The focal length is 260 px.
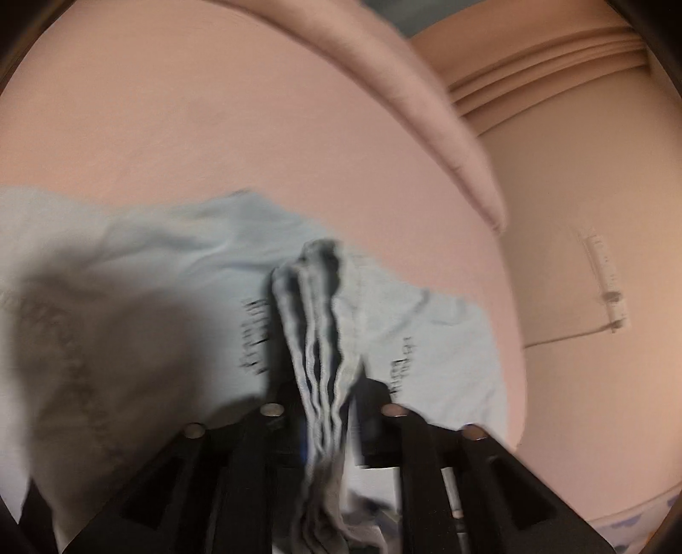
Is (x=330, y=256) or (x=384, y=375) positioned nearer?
(x=330, y=256)

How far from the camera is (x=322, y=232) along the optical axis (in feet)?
0.54

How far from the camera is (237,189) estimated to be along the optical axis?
0.13m

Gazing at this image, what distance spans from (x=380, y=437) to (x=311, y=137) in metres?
0.22

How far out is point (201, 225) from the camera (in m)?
0.11

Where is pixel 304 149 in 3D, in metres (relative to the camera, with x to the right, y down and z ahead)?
(-0.029, -0.113, 0.186)

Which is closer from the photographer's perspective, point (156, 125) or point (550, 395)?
point (156, 125)

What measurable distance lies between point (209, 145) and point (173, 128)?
1.06 inches

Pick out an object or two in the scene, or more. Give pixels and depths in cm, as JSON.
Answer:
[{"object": "rolled pink duvet", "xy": [405, 85], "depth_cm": 31.3}]

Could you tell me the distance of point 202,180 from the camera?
4.67 inches

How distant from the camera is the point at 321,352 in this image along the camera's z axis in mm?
109

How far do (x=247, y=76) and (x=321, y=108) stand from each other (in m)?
0.09

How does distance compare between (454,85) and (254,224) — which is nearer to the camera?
(254,224)

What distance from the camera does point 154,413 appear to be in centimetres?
7.7

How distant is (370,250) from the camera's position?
0.20 metres

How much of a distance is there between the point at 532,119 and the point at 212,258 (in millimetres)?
1370

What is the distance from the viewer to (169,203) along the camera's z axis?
10.2 centimetres

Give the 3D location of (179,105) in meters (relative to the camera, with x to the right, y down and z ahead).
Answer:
(-0.104, -0.118, 0.113)
